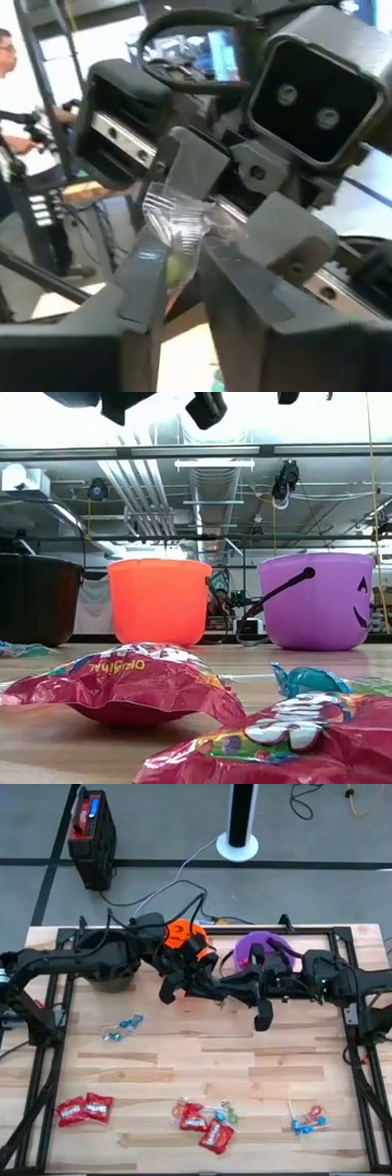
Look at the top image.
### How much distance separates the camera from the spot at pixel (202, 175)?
I'd estimate 14.5 cm.

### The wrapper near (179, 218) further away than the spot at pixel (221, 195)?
no

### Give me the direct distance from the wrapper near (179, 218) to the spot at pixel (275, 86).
roughly 6.6 cm

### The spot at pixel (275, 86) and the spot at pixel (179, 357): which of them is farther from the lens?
I think the spot at pixel (179, 357).

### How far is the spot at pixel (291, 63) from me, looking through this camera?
About 13.7 cm.

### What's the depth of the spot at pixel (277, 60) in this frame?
Roughly 13.9 cm.

